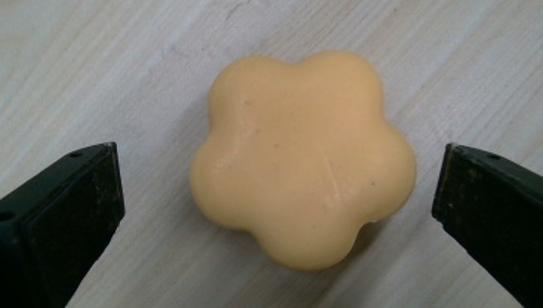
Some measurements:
What is the depth separation between the orange flower-shaped soap at (302, 157) and the point at (235, 37), the farther of the two, in mm? Approximately 39 millimeters.
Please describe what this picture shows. A pale orange, flower-shaped object rests on a light wood-grain surface between two black gripper fingers.
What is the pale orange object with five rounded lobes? A flower-shaped object resembling soap
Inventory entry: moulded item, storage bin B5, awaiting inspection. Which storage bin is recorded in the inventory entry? The recorded storage bin is B5.
camera to the point at (249, 128) distance pls
Answer in mm. Approximately 86 millimeters.
Please give distance of the point at (478, 122) from the orange flower-shaped soap at (302, 157). Answer in mm. Approximately 81 millimeters.
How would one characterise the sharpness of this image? The image is slightly soft, although the main shapes remain clear.
For the point at (500, 30) and the point at (332, 185), which is farther from the camera? The point at (500, 30).
